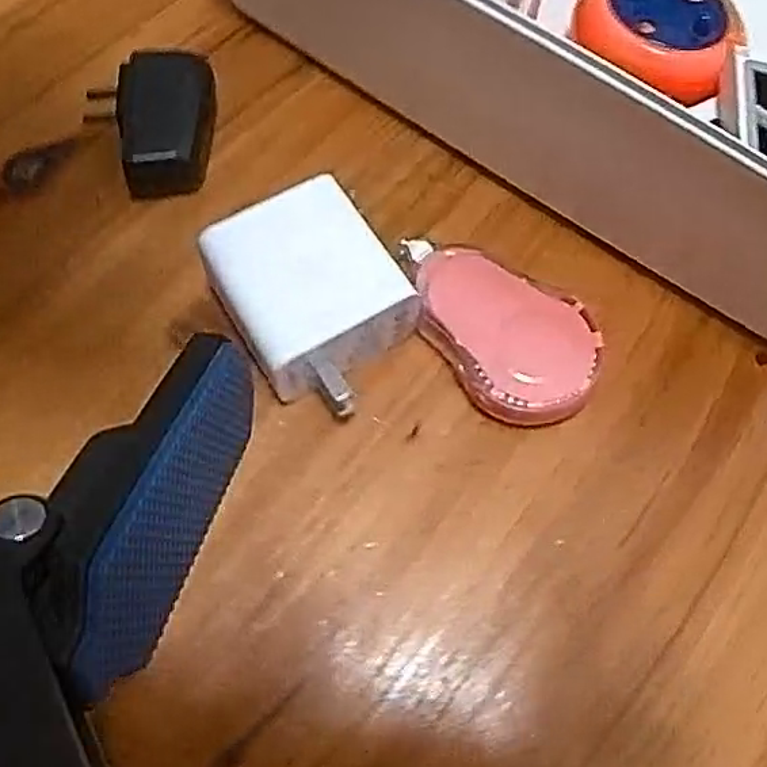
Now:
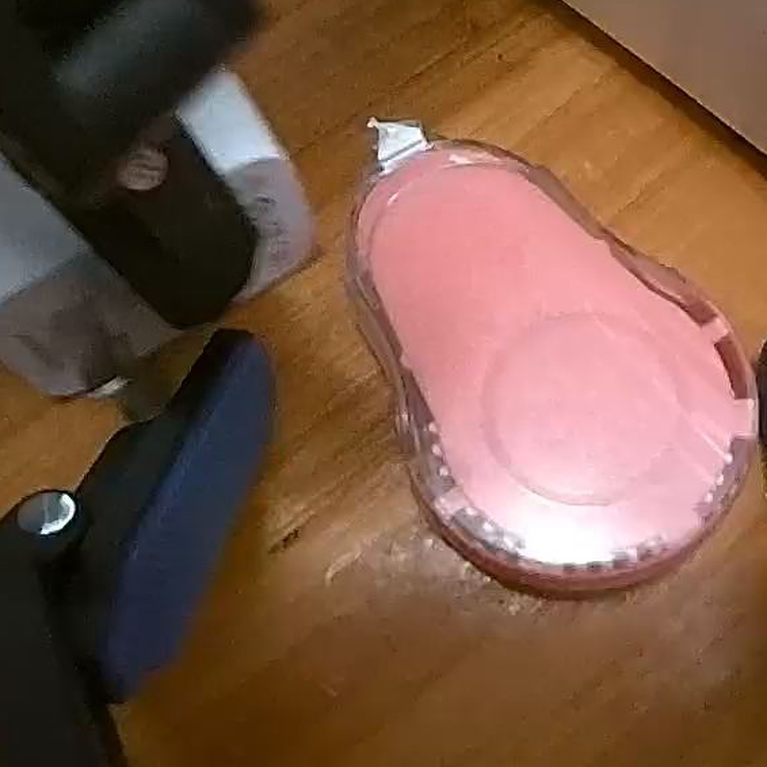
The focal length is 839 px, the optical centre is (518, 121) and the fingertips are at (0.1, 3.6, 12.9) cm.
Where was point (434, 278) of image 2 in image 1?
[460, 306]
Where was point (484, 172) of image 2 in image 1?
[464, 257]
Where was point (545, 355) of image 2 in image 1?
[514, 331]
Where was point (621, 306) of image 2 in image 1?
[537, 306]
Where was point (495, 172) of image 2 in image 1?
[469, 257]
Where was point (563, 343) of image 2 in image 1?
[519, 325]
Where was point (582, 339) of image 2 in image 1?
[526, 322]
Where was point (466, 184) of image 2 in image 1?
[459, 265]
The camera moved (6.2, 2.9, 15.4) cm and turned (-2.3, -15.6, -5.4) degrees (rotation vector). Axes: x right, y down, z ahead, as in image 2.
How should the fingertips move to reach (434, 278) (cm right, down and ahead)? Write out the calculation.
Same point in image 1: (460, 306)
Lens distortion: small
Without the rotation = (460, 306) rotated by (2.3, 15.6, 5.4) degrees = (674, 278)
Shift in x = 674 - 434 = 240 px
Pixels from centre = 674 - 518 = 156 px
Depth = (focal length * move right - pixels from centre * move ahead) / shift = (839 * 6.2 - 156 * 15.4) / 240 = (5201.8 - 2402.4) / 240 = 2799.4 / 240 = 11.7 cm
Right of the camera = (x - centre x) * depth / focal length = (434 - 518) * 11.7 / 839 = -1.2 cm
Down from the camera = (y - centre y) * depth / focal length = (278 - 121) * 11.7 / 839 = 2.2 cm
Offset = (right, down, depth) - fingertips = (-1.2, 2.2, 11.7) - (0.1, 3.6, 12.9) = (-1.3, -1.4, -1.2) cm
Between the fingers? maybe
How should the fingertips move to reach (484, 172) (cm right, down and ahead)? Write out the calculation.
Same point in image 1: (464, 257)
Lens distortion: small
Without the rotation = (464, 257) rotated by (2.3, 15.6, 5.4) degrees = (683, 230)
Shift in x = 683 - 484 = 199 px
Pixels from centre = 683 - 518 = 165 px
Depth = (focal length * move right - pixels from centre * move ahead) / shift = (839 * 6.2 - 165 * 15.4) / 199 = (5201.8 - 2541) / 199 = 2660.8 / 199 = 13.4 cm
Right of the camera = (x - centre x) * depth / focal length = (484 - 518) * 13.4 / 839 = -0.5 cm
Down from the camera = (y - centre y) * depth / focal length = (172 - 121) * 13.4 / 839 = 0.8 cm
Offset = (right, down, depth) - fingertips = (-0.5, 0.8, 13.4) - (0.1, 3.6, 12.9) = (-0.6, -2.8, 0.5) cm
Between the fingers? no
